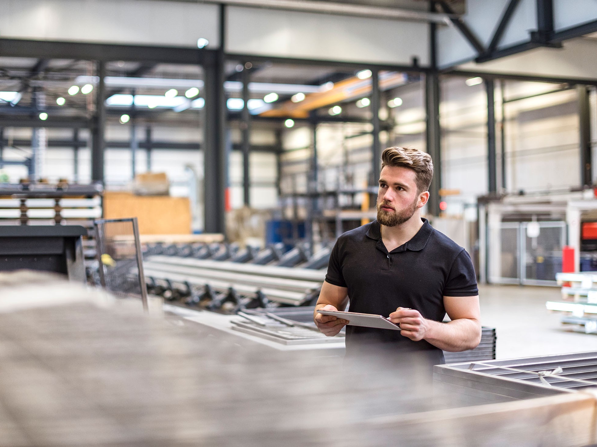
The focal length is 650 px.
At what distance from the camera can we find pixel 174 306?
217 inches

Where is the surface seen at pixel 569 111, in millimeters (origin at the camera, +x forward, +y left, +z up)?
(15300, -6332, 2614)

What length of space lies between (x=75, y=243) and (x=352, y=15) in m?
9.82

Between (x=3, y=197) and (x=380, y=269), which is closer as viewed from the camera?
(x=380, y=269)

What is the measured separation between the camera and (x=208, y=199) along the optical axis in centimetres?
1067

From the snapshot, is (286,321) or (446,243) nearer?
(446,243)

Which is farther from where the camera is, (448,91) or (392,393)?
(448,91)

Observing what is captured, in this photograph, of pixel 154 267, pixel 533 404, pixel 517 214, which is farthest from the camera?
pixel 517 214

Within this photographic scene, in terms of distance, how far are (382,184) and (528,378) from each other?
2.70 ft

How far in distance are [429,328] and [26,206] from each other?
22.7 feet

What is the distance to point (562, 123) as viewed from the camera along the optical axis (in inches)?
609

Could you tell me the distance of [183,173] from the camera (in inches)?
938

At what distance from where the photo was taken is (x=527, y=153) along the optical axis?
1640cm

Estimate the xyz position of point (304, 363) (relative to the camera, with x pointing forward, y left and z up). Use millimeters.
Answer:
(396, -4, -85)

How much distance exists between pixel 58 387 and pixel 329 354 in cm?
196

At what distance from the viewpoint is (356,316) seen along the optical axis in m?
1.69

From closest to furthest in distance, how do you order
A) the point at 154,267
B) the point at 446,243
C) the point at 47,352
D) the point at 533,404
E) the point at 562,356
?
the point at 47,352, the point at 533,404, the point at 562,356, the point at 446,243, the point at 154,267

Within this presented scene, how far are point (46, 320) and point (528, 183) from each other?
1695 centimetres

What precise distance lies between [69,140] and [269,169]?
7.48 m

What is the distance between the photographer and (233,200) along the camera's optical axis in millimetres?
24705

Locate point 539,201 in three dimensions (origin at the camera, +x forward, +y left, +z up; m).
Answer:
(12.04, -4.43, 0.40)

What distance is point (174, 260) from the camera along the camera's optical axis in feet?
24.4

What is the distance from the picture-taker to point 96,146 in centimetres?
1021
